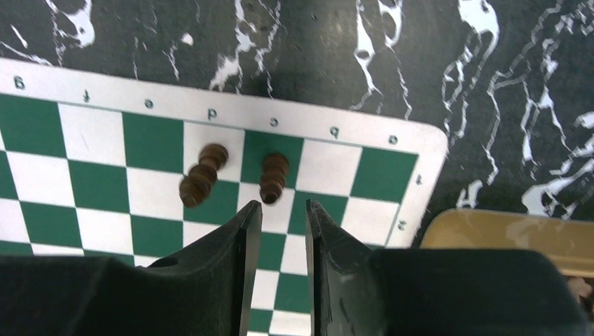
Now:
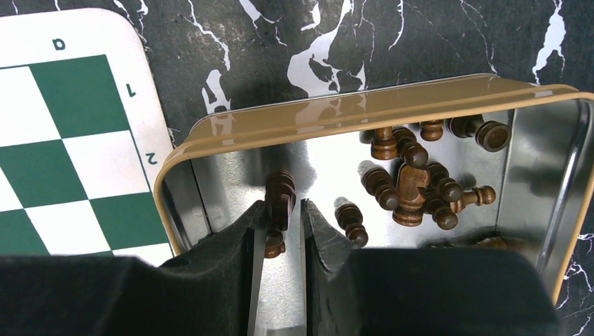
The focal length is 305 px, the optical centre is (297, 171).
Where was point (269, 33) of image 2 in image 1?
[529, 169]
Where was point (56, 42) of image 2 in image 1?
[392, 138]
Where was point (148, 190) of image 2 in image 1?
[383, 245]
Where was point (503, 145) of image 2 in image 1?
out of view
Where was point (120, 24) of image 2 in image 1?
[440, 139]
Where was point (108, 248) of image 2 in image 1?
hidden
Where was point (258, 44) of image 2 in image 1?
[518, 174]
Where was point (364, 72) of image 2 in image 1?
[572, 208]
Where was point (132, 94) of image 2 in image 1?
[417, 181]
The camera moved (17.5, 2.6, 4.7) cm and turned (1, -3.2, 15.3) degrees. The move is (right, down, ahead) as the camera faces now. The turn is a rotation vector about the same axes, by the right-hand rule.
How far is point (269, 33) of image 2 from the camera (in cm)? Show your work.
Match in image 1: (529, 169)
Lens distortion: small
Corrected for the turn = (529, 169) rotated by (-1, 3.2, -15.3) degrees = (548, 108)
Disparity in x = 548 - 269 = 279 px
Pixels from centre = 548 - 297 = 251 px
Depth = (focal length * move right - pixels from centre * move ahead) / disparity = (305 * 17.5 - 251 * 4.7) / 279 = (5337.5 - 1179.7) / 279 = 4157.8 / 279 = 14.9 cm
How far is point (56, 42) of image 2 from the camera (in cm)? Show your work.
Match in image 1: (392, 138)
Lens distortion: small
Corrected for the turn = (392, 138) rotated by (-1, 3.2, -15.3) degrees = (399, 116)
Disparity in x = 399 - 56 = 343 px
Pixels from centre = 399 - 297 = 102 px
Depth = (focal length * move right - pixels from centre * move ahead) / disparity = (305 * 17.5 - 102 * 4.7) / 343 = (5337.5 - 479.4) / 343 = 4858.1 / 343 = 14.2 cm
